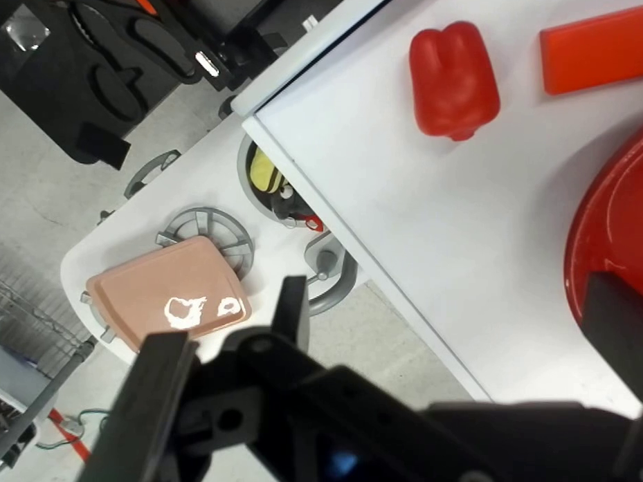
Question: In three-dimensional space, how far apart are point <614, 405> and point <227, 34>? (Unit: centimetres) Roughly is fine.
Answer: 37 centimetres

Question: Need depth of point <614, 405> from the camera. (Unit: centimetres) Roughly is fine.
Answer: 31 centimetres or so.

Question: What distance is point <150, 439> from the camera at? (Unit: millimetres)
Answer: Looks like 88 millimetres.

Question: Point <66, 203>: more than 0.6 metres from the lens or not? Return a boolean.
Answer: True

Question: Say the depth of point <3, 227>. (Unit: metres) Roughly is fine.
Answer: Roughly 1.34 metres from the viewpoint.

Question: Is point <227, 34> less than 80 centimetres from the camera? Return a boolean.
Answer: True

